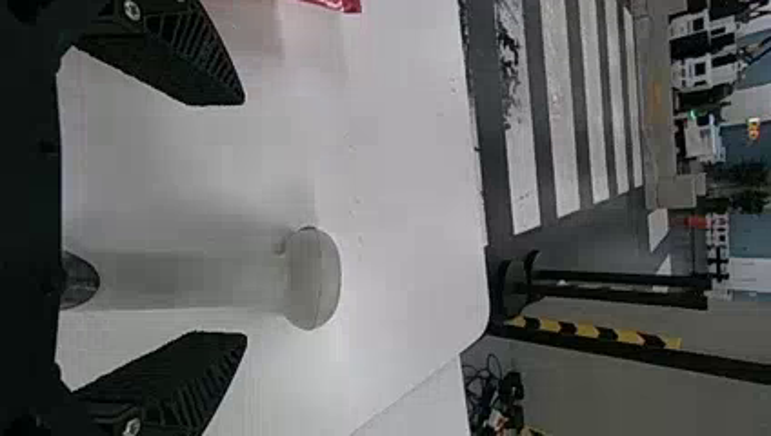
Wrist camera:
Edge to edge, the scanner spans 33 mm.
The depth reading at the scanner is 231 mm.
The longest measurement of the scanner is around 65 mm.
